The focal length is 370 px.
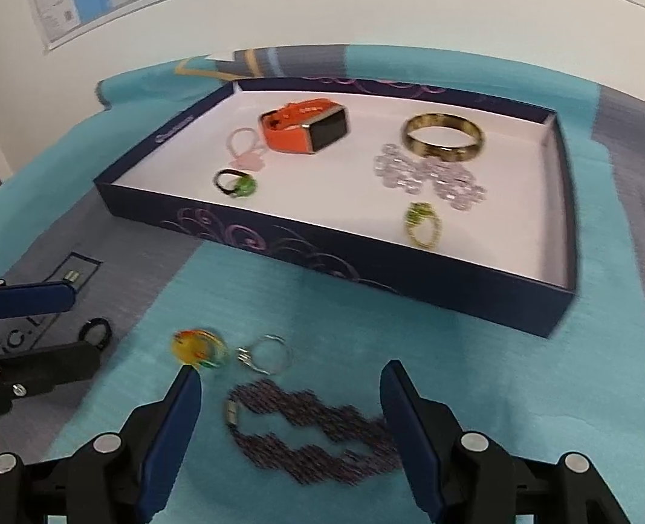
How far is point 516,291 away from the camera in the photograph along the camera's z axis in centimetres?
13.0

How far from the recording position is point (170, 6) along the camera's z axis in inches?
14.81

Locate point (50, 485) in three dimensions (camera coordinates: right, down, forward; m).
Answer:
(-0.059, 0.049, 0.054)

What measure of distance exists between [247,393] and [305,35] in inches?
14.66

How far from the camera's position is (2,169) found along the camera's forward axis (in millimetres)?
962

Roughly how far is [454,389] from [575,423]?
0.055 meters

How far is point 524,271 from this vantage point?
165 mm

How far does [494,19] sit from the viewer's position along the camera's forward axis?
0.865ft

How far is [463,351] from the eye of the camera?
14.2 cm

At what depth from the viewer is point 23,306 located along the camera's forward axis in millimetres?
155

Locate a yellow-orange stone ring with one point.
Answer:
(199, 346)

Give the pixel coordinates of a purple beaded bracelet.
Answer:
(317, 434)

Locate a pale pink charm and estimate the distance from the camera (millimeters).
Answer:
[247, 153], 272 millimeters

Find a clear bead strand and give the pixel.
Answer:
[426, 173]

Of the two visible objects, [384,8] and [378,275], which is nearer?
[378,275]

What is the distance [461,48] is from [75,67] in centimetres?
65.7

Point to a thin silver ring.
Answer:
(268, 353)

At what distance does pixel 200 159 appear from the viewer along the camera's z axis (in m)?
0.279

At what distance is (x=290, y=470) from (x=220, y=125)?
0.298 metres

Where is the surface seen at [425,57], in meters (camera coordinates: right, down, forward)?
(0.102, -0.196, 0.307)

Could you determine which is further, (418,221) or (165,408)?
(418,221)

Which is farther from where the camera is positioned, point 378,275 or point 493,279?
point 378,275
